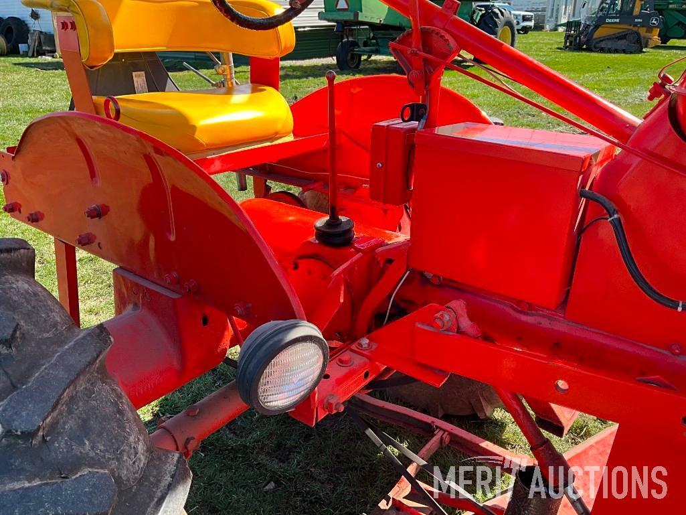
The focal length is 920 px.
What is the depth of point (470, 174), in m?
1.526
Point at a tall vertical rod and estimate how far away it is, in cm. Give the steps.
Pixel: (332, 148)
Edges: (330, 70), (333, 219)
Size in pixels = √((333 - 330)² + (219 - 70)²) = 149 px
True size ≈ 27.3 cm
Depth = focal length × true size / size in pixels = 920 × 27.3 / 149 = 168.6 cm
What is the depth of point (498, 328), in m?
1.611
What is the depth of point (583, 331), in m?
1.512
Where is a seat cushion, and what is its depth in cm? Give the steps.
Pixel: (207, 116)
Edges: (96, 110), (292, 116)
Size in pixels = √((292 - 96)² + (116 - 110)²) = 196 px
True size ≈ 46.0 cm
Depth = focal length × true size / size in pixels = 920 × 46.0 / 196 = 215.9 cm
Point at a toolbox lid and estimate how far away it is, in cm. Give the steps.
Pixel: (521, 144)
Edges: (417, 132), (613, 154)
Size in pixels = √((613 - 417)² + (154 - 132)²) = 197 px
True size ≈ 32.4 cm
Depth = focal length × true size / size in pixels = 920 × 32.4 / 197 = 151.3 cm
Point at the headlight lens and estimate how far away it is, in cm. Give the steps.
Pixel: (280, 365)
Edges: (247, 404), (314, 325)
Size in pixels = √((314 - 247)² + (404 - 325)²) = 104 px
True size ≈ 15.0 cm
Depth = focal length × true size / size in pixels = 920 × 15.0 / 104 = 132.7 cm
